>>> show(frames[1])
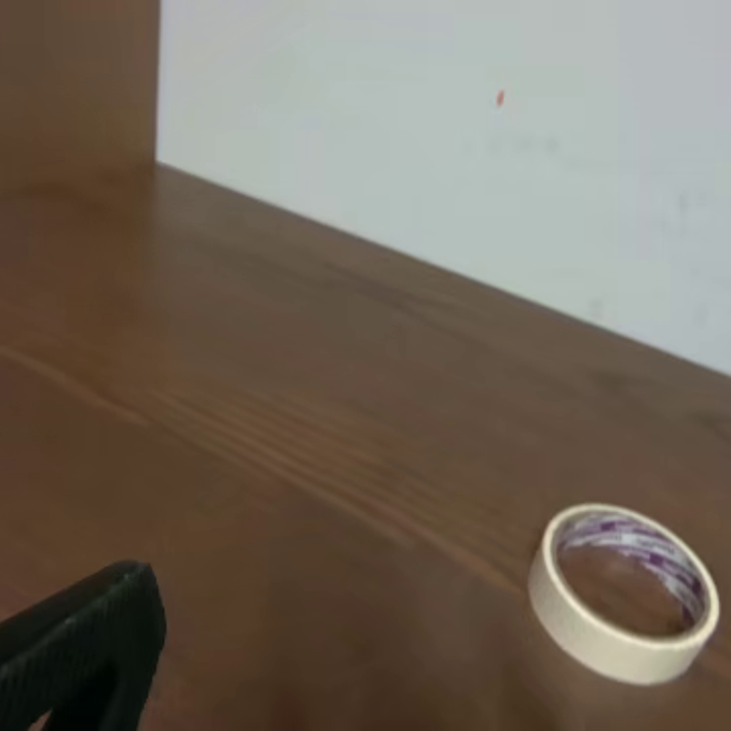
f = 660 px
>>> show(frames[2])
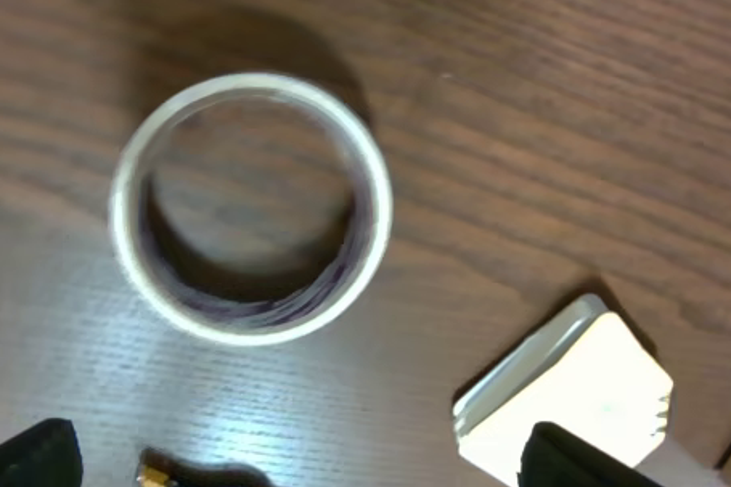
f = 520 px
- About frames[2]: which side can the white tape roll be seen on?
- left
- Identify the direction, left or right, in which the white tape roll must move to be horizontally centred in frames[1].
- left
